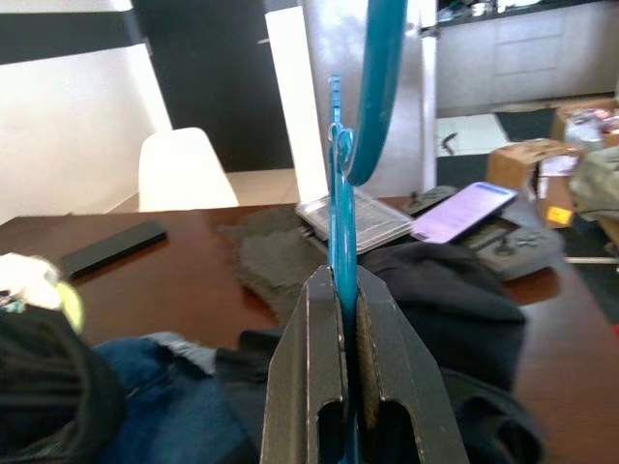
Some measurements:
Which sits closer to the camera, the spot at 606,155 or the spot at 283,383, in this frame? The spot at 283,383
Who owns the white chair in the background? I can't tell from the photo who owns it.
Estimate, in the real 3D scene, the distance from the lit phone @ 464,211 to the spot at 418,223. (Unit: cm) Around 6.3 cm
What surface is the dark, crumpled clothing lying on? A dark brown table
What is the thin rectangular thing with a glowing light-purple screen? A phone
How far is the lit phone @ 464,211 from where the picture was taken? (Unit: cm) Around 51.1 cm
